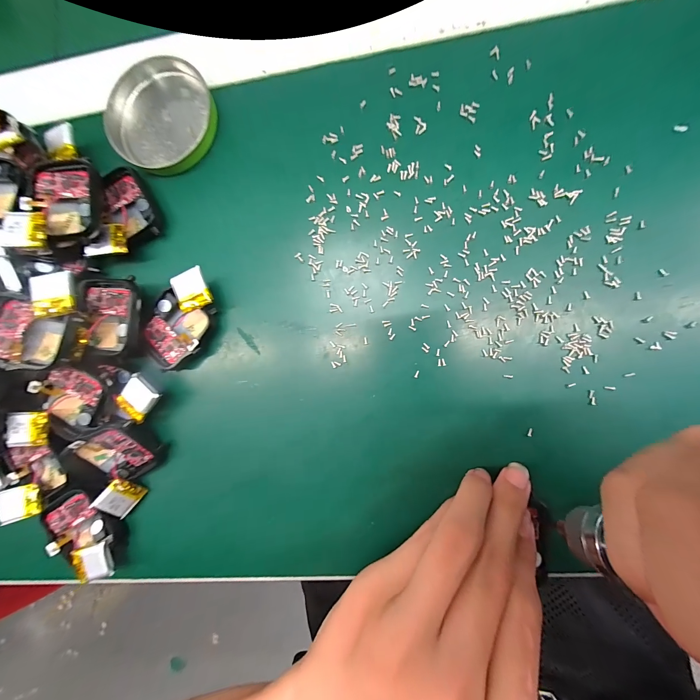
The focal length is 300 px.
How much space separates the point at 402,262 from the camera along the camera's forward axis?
0.170 metres

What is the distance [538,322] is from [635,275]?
0.052 meters

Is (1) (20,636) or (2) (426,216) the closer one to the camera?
(2) (426,216)

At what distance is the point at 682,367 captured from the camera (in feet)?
0.499

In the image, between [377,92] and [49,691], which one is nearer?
[377,92]

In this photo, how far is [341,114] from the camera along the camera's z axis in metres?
0.175

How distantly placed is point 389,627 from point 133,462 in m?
0.162

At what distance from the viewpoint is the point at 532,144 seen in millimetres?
164

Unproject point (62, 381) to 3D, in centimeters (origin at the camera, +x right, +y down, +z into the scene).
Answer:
(-16.0, 1.7, 16.8)

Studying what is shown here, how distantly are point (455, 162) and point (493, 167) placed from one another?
0.067 ft

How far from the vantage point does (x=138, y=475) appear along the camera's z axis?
18.0 cm

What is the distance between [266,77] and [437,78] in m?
0.102

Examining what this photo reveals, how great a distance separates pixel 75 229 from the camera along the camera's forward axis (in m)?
0.170

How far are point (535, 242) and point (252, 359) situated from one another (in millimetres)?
171

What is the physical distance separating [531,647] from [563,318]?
143 mm

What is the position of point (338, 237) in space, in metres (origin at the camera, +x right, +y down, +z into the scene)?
(-0.007, -0.065, 0.175)

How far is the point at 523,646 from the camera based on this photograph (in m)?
0.109

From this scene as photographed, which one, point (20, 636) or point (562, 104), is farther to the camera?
point (20, 636)

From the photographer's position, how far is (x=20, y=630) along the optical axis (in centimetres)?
93.2

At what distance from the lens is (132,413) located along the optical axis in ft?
0.545

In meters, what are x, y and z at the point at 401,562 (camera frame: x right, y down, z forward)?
(0.022, 0.090, 0.127)
